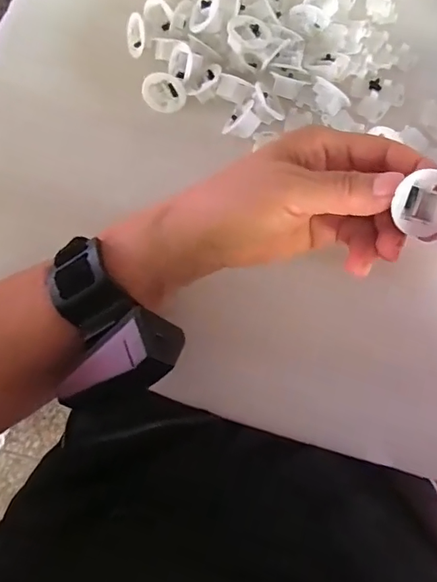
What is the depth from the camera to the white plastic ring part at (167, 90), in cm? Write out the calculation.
Edges: (141, 92), (186, 93)
Actual size parallel to the image plane ≈ 3.4 cm
Apparent size = √((186 - 141)² + (93 - 92)²) = 45 px
Focal length ≈ 470 px
Depth = focal length × actual size / apparent size = 470 × 3.4 / 45 = 35.5 cm
